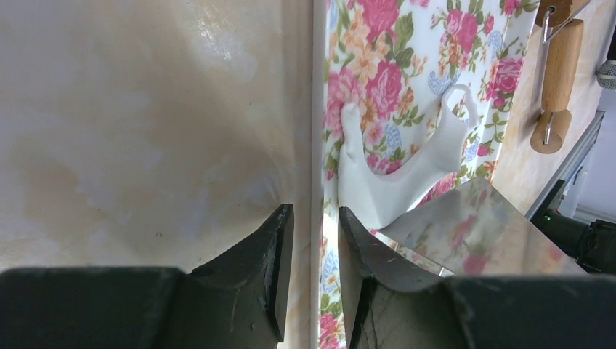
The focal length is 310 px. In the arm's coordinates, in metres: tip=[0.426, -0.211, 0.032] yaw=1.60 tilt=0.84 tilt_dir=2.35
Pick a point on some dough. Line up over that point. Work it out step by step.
Dough: at (396, 182)
Spot straight below the gripper: (297, 206)
Offset right in the picture ≈ 0.070 m
Offset up in the picture ≈ -0.002 m
Picture right, in the arm's axes = (cos(yaw), sin(yaw)) = (cos(1.60), sin(1.60)) = (-0.029, 1.000)
Picture up, in the arm's axes = (-sin(yaw), cos(yaw)) = (-1.000, -0.029)
Move = offset right × picture right + offset up × picture up = 0.070 × (-0.029, 1.000) + (-0.002) × (-1.000, -0.029) = (0.000, 0.070) m
New position = tip + move = (0.426, -0.211) + (0.000, 0.070) = (0.426, -0.141) m
Distance to move = √(0.000² + 0.070²) = 0.070 m
Lined up already (within 0.02 m)? 0.070 ≥ 0.02, so no
